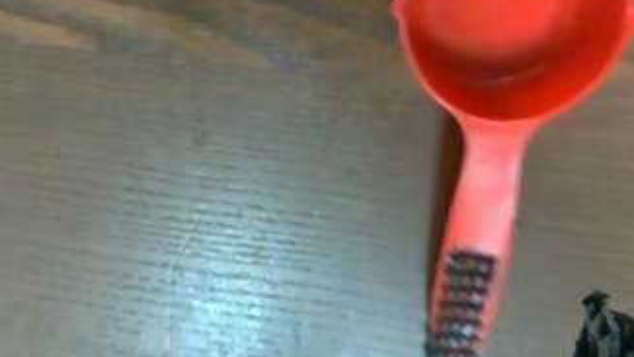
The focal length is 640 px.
estimated depth of the surface at 248,0: 201 mm
the surface at 350,207 z-depth: 217 mm
the surface at 500,121 distance to camera: 186 mm
